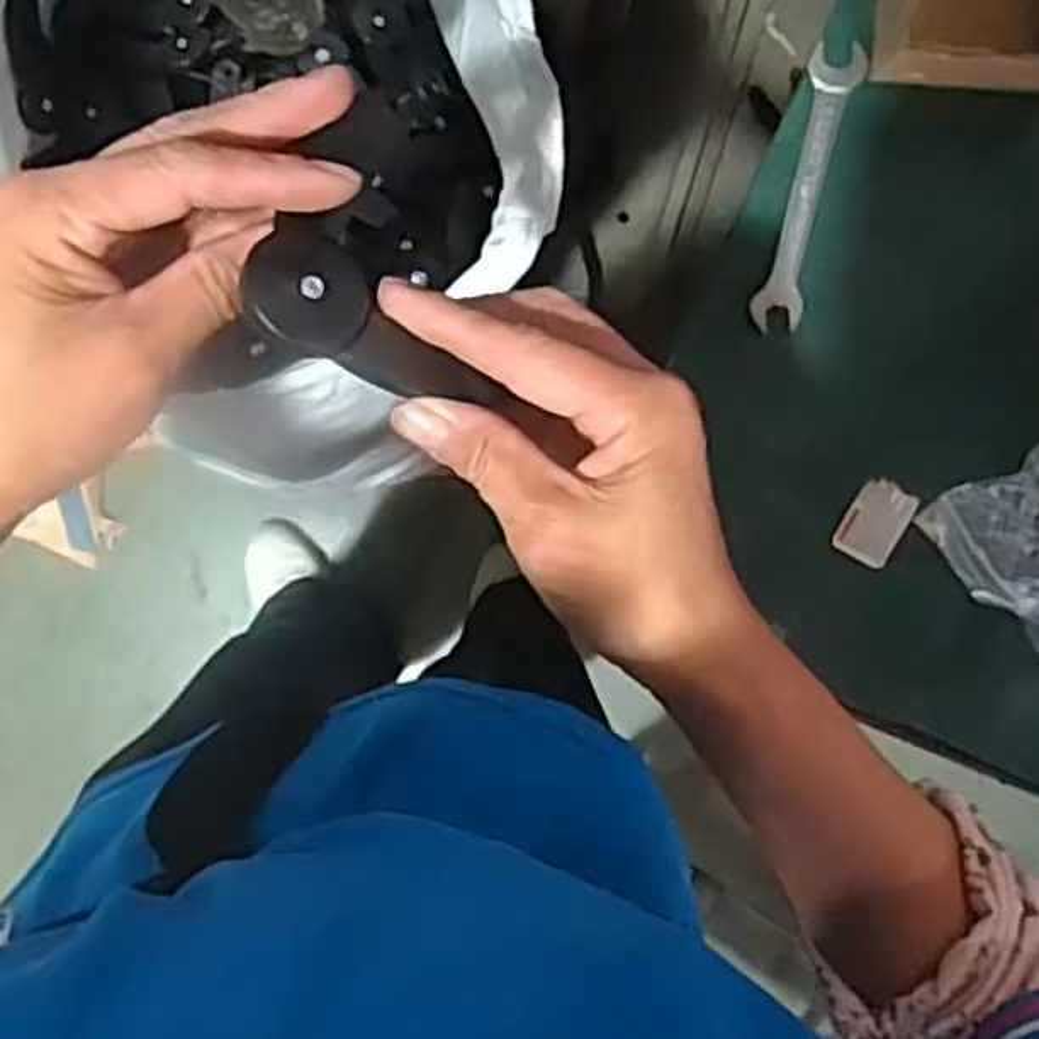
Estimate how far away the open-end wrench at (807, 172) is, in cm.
51.6
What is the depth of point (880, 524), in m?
0.534
